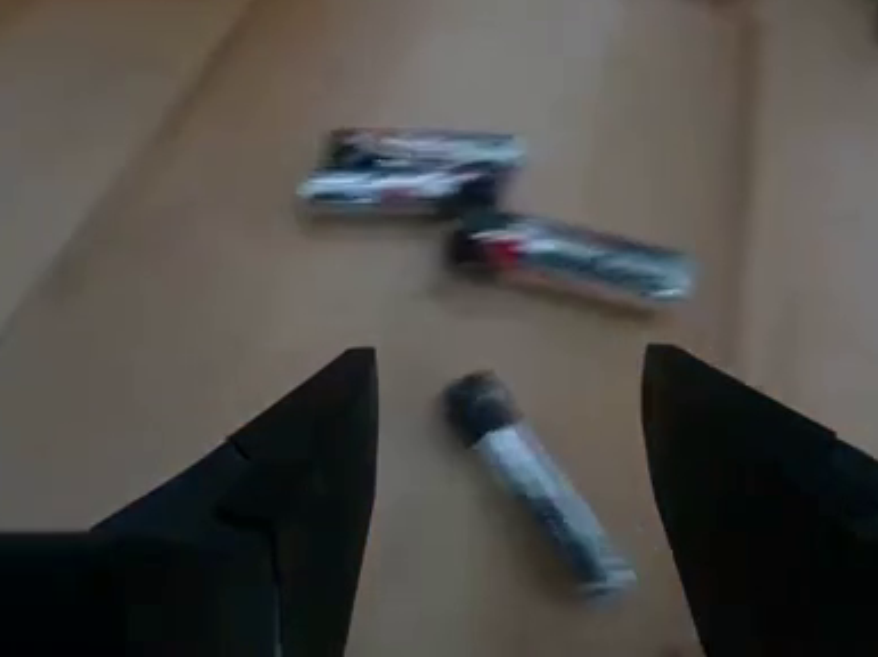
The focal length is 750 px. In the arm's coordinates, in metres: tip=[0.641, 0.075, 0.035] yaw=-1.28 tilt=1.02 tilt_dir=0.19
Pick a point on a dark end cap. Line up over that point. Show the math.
Dark end cap: pixel (480, 404)
Where the gripper would land: (453, 463)
Offset right in the image ≈ 0.005 m
Offset up in the image ≈ 0.010 m
Image right, in the arm's axes = (cos(yaw), sin(yaw)) = (cos(-1.28), sin(-1.28)) = (0.287, -0.958)
Image up, in the arm's axes = (-sin(yaw), cos(yaw)) = (0.958, 0.287)
Move = offset right * image right + offset up * image up = 0.005 * (0.287, -0.958) + 0.010 * (0.958, 0.287) = (0.011, -0.002) m
Goal = tip + move = (0.641, 0.075) + (0.011, -0.002) = (0.652, 0.073) m
Distance to move = sqrt(0.011^2 + (-0.002)^2) = 0.011 m
Lined up before moving (within 0.02 m)? 0.011 < 0.02, so yes
